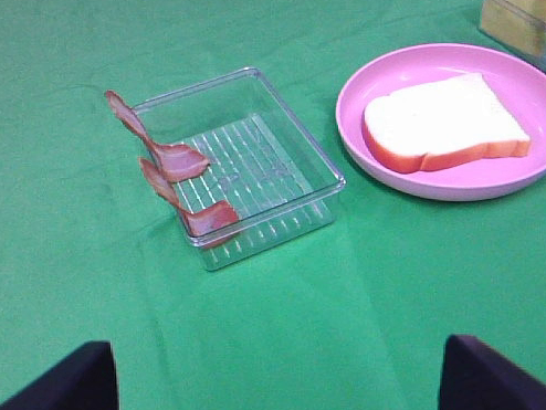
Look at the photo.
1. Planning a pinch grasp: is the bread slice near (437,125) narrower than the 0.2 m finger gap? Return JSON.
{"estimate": true}
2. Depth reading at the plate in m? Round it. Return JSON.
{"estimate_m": 0.53}
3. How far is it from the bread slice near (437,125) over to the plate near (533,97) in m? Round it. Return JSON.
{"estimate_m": 0.11}
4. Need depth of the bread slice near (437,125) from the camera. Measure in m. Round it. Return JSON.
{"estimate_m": 0.50}
